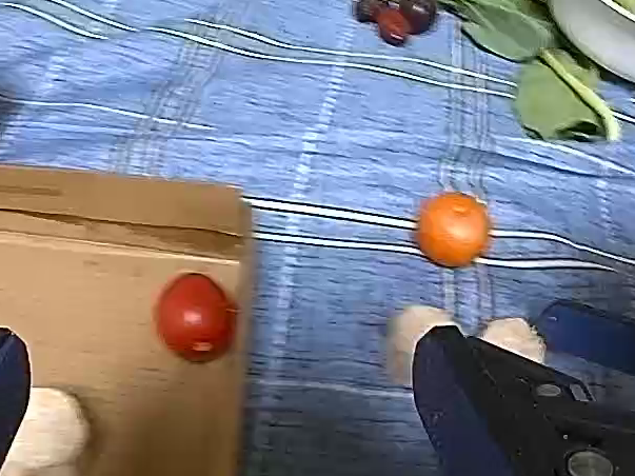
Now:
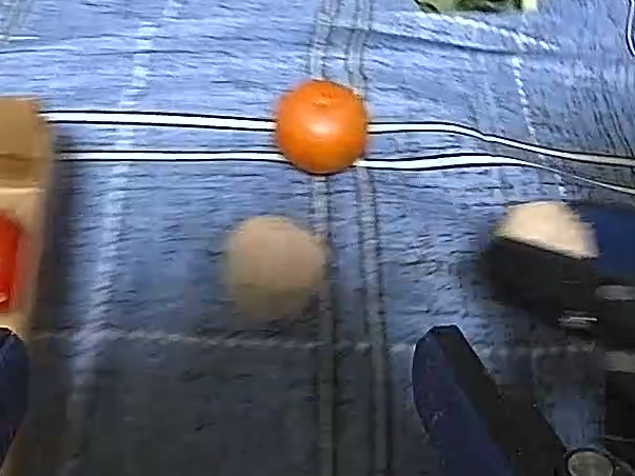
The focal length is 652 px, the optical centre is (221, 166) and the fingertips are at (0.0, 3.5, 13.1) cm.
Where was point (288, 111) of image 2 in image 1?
[429, 215]
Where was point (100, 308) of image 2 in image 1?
[278, 361]
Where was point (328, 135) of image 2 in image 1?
[464, 238]
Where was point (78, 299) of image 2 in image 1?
[260, 352]
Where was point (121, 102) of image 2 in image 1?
[292, 194]
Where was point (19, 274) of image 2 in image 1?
[224, 330]
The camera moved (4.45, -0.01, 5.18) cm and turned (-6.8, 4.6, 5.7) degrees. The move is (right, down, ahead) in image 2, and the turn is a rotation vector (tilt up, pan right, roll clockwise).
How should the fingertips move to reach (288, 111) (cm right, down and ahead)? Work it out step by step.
In image 1: (429, 215)
Lens distortion: too large to triangulate
Depth: about 21.7 cm
Right of the camera = (x - centre x) * depth / focal length = (288 - 221) * 21.7 / 652 = 2.2 cm
Down from the camera = (y - centre y) * depth / focal length = (111 - 166) * 21.7 / 652 = -1.8 cm
Offset = (right, down, depth) - fingertips = (2.2, -1.8, 21.7) - (0.0, 3.5, 13.1) = (2.2, -5.3, 8.6) cm
Is that point where the fingertips would close? no
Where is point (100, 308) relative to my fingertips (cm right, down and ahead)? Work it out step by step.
In image 1: (278, 361)
Lens distortion: small
Corrected for the turn = (278, 361) rotated by (6.8, -4.6, -5.7) degrees = (239, 275)
Shift in x = 239 - 100 = 139 px
Pixels from centre = 239 - 221 = 18 px
Depth = (focal length * move right - pixels from centre * move ahead) / shift = (652 * 4.45 - 18 * 5.18) / 139 = (2901.4 - 93.24) / 139 = 2808.16 / 139 = 20.2 cm
Right of the camera: about -3.9 cm
Down from the camera: about 4.5 cm
Offset = (right, down, depth) - fingertips = (-3.9, 4.5, 20.2) - (0.0, 3.5, 13.1) = (-3.9, 1.0, 7.1) cm
Is that point where the fingertips would close? no
